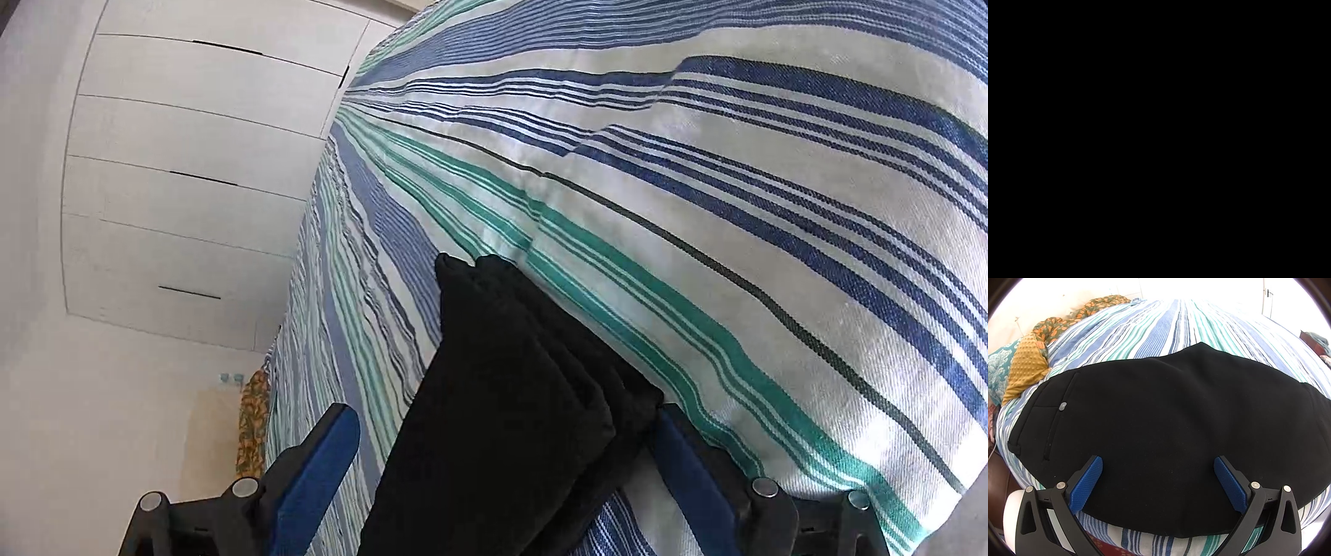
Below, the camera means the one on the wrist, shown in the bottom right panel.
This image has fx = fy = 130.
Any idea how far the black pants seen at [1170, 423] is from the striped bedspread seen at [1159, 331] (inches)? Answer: 12.5
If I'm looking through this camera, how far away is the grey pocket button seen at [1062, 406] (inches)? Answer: 5.2
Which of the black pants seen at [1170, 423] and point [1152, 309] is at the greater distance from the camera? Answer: point [1152, 309]
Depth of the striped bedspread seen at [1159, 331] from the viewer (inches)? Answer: 12.3
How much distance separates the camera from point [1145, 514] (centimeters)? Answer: 8.2
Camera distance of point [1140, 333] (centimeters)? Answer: 31.6
